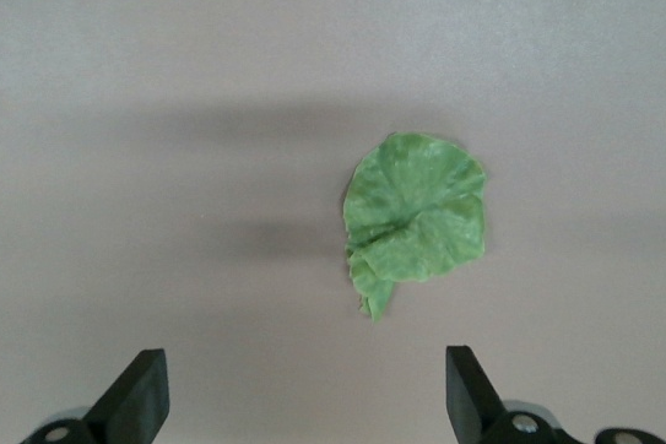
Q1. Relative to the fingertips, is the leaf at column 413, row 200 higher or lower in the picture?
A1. Higher

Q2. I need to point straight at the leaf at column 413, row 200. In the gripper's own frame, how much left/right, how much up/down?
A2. Right 6.7 cm, up 2.4 cm

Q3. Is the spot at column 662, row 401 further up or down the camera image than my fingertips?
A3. Down

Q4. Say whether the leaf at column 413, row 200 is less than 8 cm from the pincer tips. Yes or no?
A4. No

